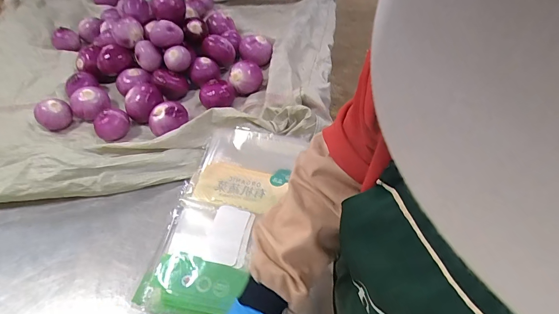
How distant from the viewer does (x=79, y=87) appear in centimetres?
79.4

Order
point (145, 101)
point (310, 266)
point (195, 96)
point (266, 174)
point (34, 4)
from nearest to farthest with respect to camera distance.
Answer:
point (310, 266)
point (266, 174)
point (145, 101)
point (195, 96)
point (34, 4)

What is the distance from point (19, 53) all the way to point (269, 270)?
961mm

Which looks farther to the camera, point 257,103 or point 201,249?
point 257,103

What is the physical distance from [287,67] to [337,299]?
1.723ft

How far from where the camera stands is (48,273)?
1.878 ft

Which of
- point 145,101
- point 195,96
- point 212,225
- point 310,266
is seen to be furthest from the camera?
point 195,96

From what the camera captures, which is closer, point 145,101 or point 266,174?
point 266,174

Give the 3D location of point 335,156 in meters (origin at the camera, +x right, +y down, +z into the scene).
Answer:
(0.064, -0.001, 0.381)

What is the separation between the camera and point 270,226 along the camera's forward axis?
0.422 meters

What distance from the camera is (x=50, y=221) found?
2.098 feet

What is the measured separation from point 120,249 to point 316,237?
392 millimetres

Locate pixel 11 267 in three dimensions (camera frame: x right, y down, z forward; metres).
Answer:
(-0.459, 0.190, 0.576)

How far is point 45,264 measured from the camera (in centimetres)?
58.1

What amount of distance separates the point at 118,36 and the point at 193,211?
482 mm

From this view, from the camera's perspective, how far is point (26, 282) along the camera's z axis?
1.847 ft

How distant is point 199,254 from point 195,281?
4.2cm

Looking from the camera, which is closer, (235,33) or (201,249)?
(201,249)

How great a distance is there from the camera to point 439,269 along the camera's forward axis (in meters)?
0.258

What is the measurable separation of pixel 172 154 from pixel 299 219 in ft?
1.296

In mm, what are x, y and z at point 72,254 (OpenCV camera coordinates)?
(-364, 172, 591)

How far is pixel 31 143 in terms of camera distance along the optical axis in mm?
673

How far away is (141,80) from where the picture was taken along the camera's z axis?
2.662ft
